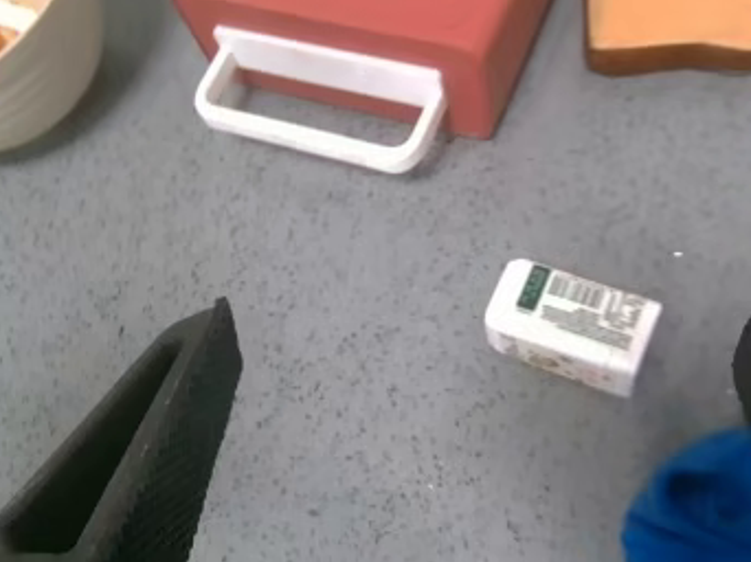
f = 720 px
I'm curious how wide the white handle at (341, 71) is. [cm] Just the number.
6.3
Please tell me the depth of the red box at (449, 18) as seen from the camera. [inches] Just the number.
14.9
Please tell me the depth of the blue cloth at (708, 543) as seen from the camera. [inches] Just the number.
11.7
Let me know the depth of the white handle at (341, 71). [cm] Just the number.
42.5
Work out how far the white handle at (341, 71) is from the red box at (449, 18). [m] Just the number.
0.079
